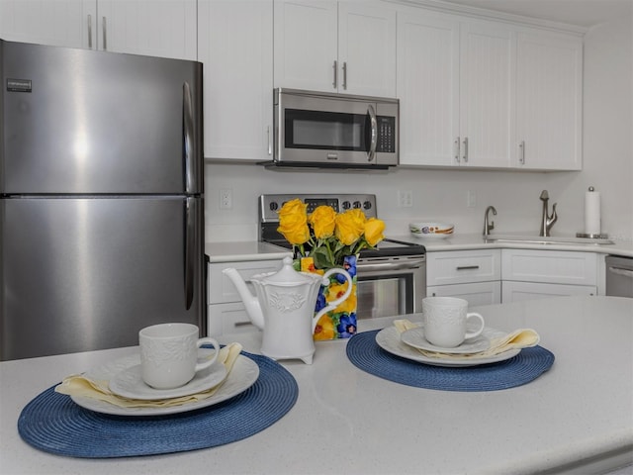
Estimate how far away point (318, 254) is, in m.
1.033
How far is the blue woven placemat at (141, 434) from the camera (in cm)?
65.7
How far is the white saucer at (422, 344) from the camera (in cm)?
94.2
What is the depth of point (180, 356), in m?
0.715
